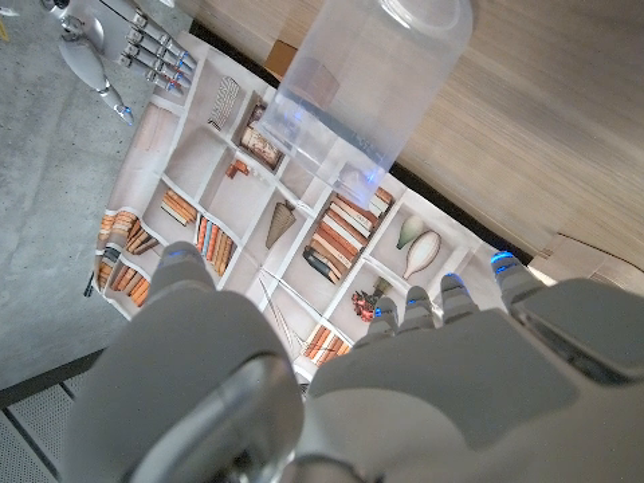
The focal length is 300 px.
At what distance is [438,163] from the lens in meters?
0.447

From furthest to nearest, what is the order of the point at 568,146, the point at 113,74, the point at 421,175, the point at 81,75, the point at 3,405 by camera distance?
the point at 3,405 → the point at 113,74 → the point at 421,175 → the point at 81,75 → the point at 568,146

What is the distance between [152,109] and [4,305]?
85.1 centimetres

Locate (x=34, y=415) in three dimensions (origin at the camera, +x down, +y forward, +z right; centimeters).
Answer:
(66.6, 122.5, -119.6)

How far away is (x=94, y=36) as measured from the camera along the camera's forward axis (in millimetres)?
441

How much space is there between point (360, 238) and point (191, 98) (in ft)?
2.091

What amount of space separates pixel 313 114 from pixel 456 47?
0.259 ft

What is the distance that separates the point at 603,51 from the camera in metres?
0.113

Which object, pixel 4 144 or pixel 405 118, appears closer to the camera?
pixel 405 118

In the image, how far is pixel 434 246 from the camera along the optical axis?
69.5cm

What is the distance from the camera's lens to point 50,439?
1192mm

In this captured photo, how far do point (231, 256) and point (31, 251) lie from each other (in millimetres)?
730

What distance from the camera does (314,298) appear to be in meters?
0.799

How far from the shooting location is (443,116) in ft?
0.904

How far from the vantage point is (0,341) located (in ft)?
3.640

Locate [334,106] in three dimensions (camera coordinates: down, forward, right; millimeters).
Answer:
(-62, 152, 7)

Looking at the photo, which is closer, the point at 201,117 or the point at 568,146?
the point at 568,146

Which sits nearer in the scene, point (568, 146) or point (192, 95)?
point (568, 146)

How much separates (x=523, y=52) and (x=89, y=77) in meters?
0.543

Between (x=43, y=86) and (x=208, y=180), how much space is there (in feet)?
1.510

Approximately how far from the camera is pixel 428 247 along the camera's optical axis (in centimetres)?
69.9

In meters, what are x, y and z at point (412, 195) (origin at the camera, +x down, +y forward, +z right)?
(-0.098, 0.694, 0.211)

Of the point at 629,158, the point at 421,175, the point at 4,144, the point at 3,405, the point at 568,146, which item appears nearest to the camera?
the point at 629,158
